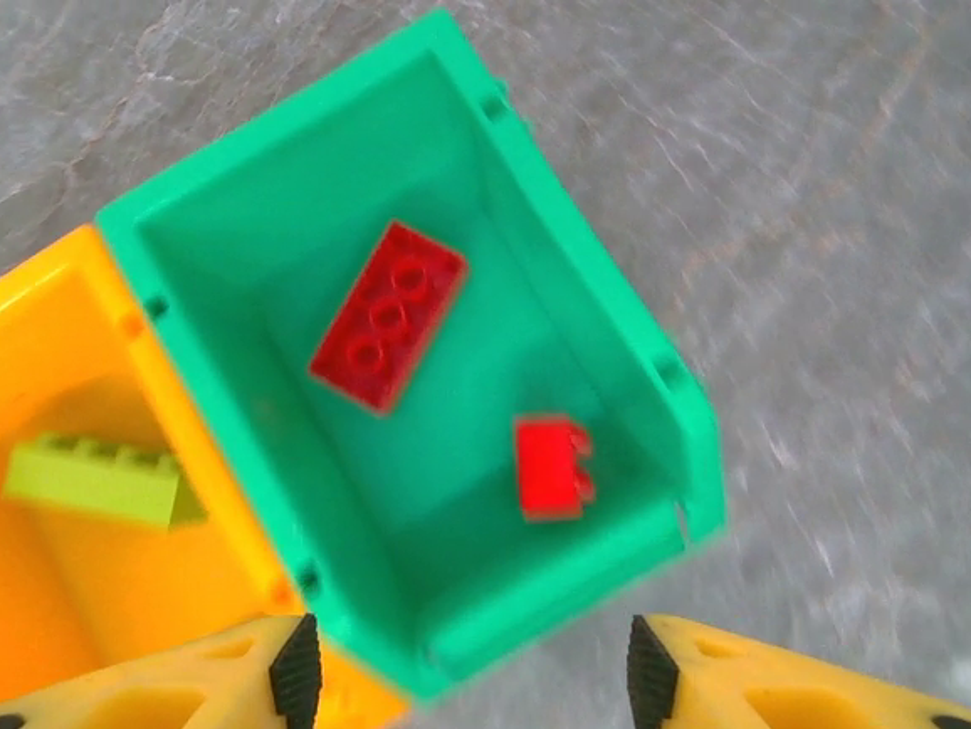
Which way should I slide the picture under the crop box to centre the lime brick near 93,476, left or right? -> right
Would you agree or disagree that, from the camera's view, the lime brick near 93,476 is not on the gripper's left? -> disagree
